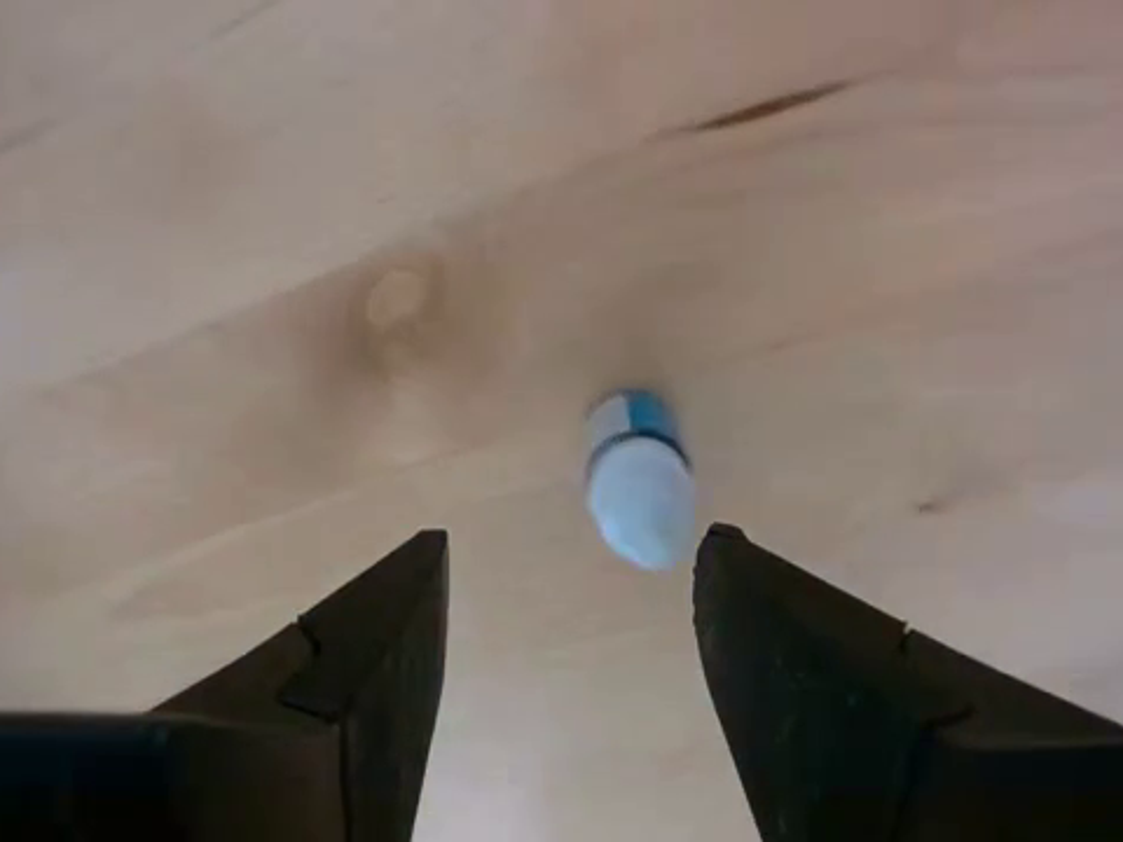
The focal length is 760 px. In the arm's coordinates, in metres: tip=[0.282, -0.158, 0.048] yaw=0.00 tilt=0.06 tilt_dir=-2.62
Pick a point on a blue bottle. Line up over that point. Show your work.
Blue bottle: at (637, 475)
Going straight down, the gripper lands at: (539, 422)
Offset right in the image ≈ 0.016 m
Offset up in the image ≈ 0.003 m
Image right, in the arm's axes = (cos(yaw), sin(yaw)) = (cos(0.00), sin(0.00)) = (1.000, 0.000)
Image up, in the arm's axes = (-sin(yaw), cos(yaw)) = (0.000, 1.000)
Move = offset right × image right + offset up × image up = 0.016 × (1.000, 0.000) + 0.003 × (0.000, 1.000) = (0.016, 0.003) m
Target = tip + move = (0.282, -0.158) + (0.016, 0.003) = (0.298, -0.155) m
Length of the move = √(0.016² + 0.003²) = 0.016 m
Lined up before the move (within 0.02 m)? 0.016 < 0.02, so yes
